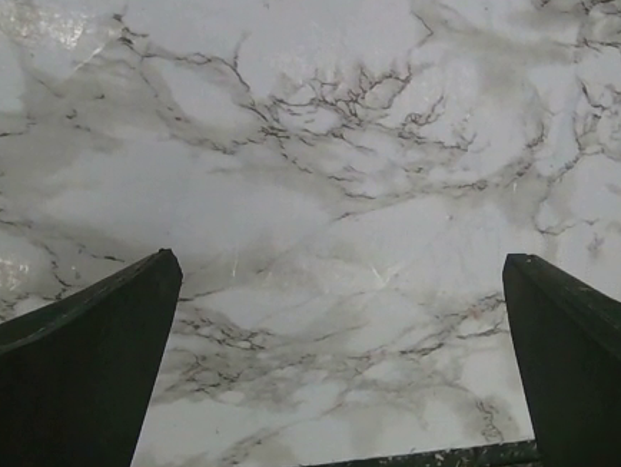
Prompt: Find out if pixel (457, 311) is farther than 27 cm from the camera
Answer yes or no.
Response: Yes

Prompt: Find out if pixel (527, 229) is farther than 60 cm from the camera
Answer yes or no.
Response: No

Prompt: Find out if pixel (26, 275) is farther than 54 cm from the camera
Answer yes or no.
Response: No

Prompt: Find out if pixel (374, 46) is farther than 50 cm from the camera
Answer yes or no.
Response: No

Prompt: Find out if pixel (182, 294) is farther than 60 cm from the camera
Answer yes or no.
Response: No

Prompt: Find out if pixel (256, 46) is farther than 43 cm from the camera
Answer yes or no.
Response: No

